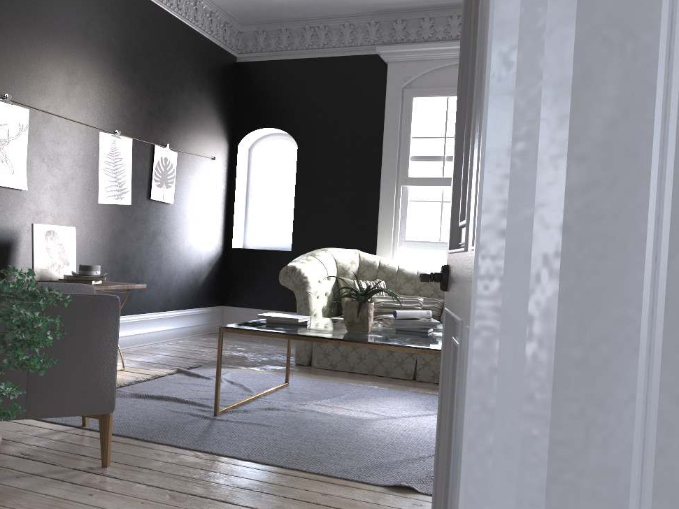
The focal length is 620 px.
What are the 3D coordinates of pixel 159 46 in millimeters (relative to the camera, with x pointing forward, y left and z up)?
(6469, 1876, 2162)

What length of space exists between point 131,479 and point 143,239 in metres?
4.01

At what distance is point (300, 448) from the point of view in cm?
327

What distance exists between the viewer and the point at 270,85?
7.82m

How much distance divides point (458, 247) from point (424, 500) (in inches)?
58.9

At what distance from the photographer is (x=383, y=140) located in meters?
7.17

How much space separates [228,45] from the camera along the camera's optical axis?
25.3ft

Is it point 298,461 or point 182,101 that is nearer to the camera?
point 298,461

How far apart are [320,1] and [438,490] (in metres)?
6.38

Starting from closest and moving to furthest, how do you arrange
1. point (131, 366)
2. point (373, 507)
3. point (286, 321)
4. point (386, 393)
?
point (373, 507) → point (286, 321) → point (386, 393) → point (131, 366)

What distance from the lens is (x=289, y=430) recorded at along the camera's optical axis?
3605 mm

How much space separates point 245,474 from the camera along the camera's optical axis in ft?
9.38

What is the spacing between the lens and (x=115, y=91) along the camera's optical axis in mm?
5870

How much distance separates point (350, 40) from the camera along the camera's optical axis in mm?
7425

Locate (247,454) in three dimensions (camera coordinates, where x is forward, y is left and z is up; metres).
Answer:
(3.12, 0.46, -1.01)

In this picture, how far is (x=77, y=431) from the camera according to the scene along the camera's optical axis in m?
3.36

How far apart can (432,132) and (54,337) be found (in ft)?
17.1

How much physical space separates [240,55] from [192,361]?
4.18 m

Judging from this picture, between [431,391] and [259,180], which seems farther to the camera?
[259,180]

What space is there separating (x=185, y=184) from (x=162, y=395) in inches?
134

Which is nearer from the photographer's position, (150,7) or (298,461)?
(298,461)

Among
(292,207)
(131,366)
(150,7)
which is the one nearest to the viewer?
(131,366)

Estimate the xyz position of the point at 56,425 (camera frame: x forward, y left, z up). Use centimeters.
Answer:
(344, 158, -96)
